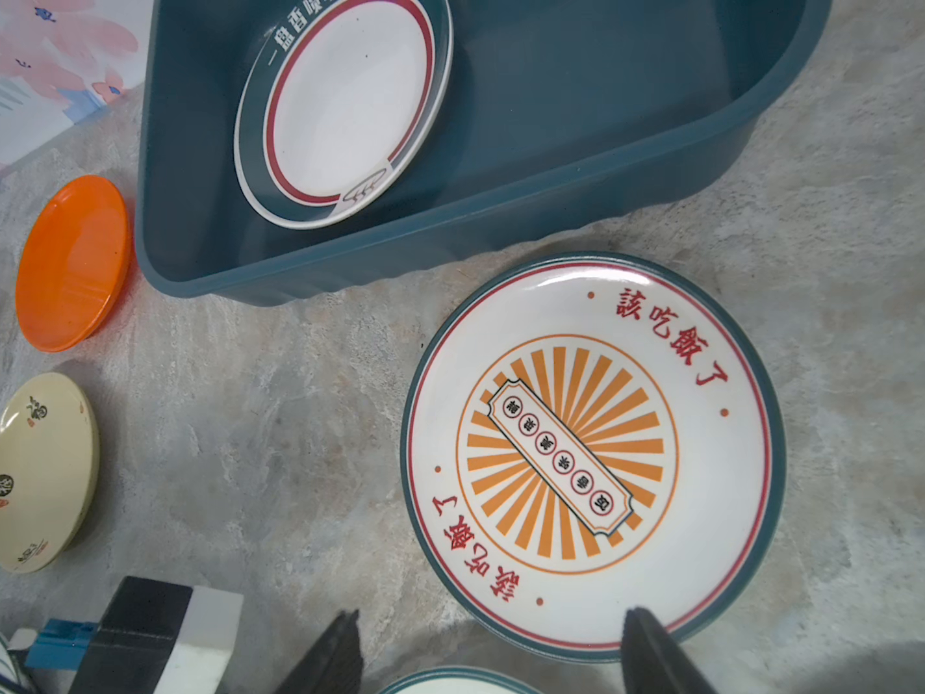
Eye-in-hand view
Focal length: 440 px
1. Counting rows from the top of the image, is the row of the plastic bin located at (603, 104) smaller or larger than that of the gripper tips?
smaller
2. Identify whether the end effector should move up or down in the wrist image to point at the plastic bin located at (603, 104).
up
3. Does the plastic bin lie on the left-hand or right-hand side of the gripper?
right
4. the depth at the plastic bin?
23.5 centimetres
